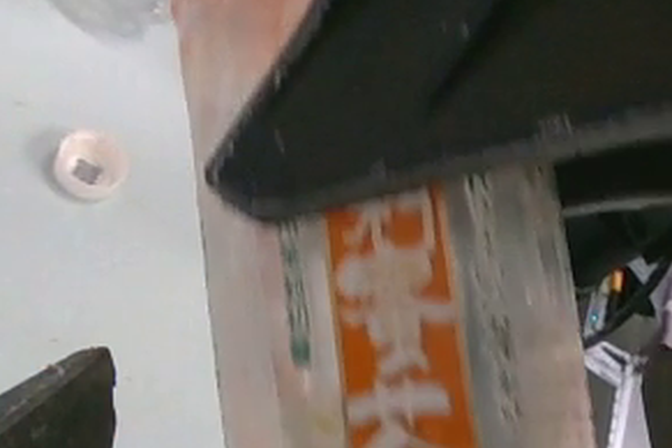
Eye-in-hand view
1. Sweeping a ruler's edge bottom-to-top across the picture, which object does it meet first, the small white cap seen at <86, 162> or the orange-tinted bottle seen at <405, 389>?
the orange-tinted bottle
2. If the small white cap seen at <86, 162> were stacked directly on top of the orange-tinted bottle seen at <405, 389>, which way would the small white cap seen at <86, 162> have to shift sideways in the image: right or left?
right
3. Would the left-right distance between the small white cap seen at <86, 162> and the orange-tinted bottle seen at <405, 389> start shrinking if the small white cap seen at <86, 162> rolled toward the right of the picture?
yes
